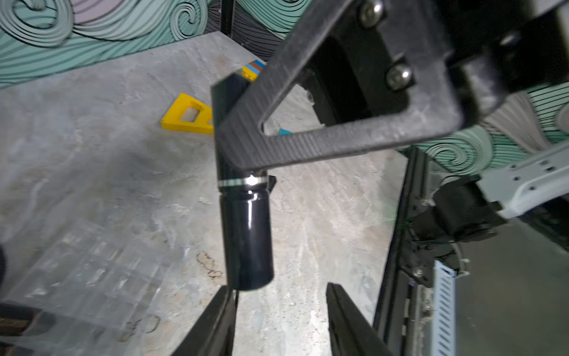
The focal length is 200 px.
**Check: the spot at (479, 287) nearer than 24 centimetres to camera? (yes/no)**
No.

**Say the depth of the spot at (51, 231). Use a full sentence.**
Seen from the camera, the spot at (51, 231) lies at a depth of 25.6 centimetres.

**Which of these two is further from the camera: the spot at (128, 134), the spot at (364, 199)? Use a full sentence.**
Of the spot at (128, 134) and the spot at (364, 199), the one with the larger depth is the spot at (364, 199).

**Tell me the distance between the camera and the spot at (287, 238). Use a full sentence.**
Along the camera's viewing axis, the spot at (287, 238) is 34.3 centimetres out.

**Give me the depth of the spot at (456, 130). Use a full sentence.**
The picture puts the spot at (456, 130) at a depth of 6.1 centimetres.

**Depth of the spot at (509, 133) from the viewer? Use a full sentence.**
The picture puts the spot at (509, 133) at a depth of 50.6 centimetres.

**In three-dimensional space, how far apart are the spot at (364, 199) and the spot at (509, 133)? Use a full sentence.**
The estimated distance from the spot at (509, 133) to the spot at (364, 199) is 42.7 centimetres.

